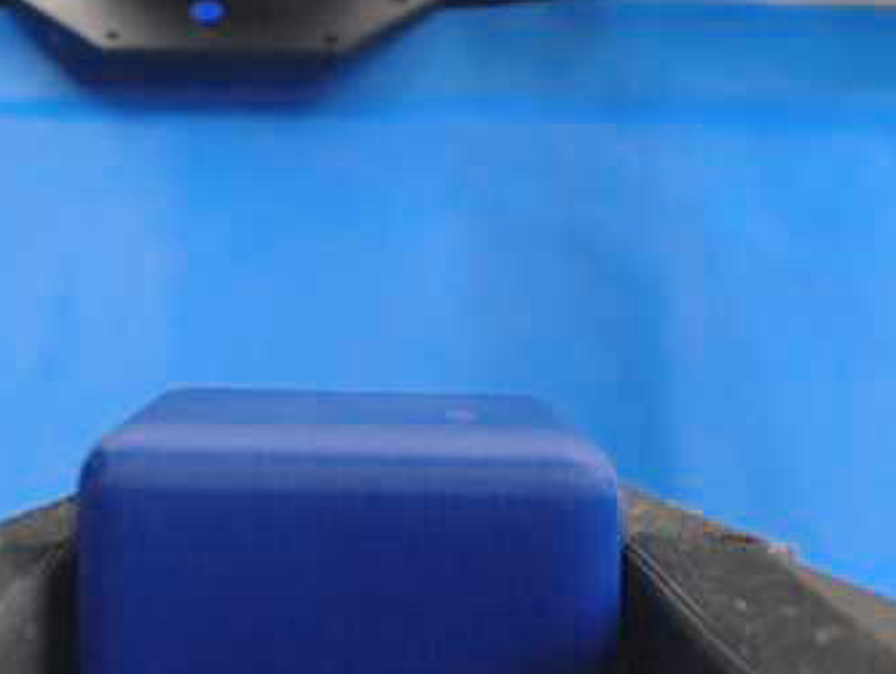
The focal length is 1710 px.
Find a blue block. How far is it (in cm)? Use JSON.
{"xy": [347, 659], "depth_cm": 13.4}
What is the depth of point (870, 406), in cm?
53.7
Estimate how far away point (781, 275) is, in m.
0.577
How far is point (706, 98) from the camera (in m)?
0.643
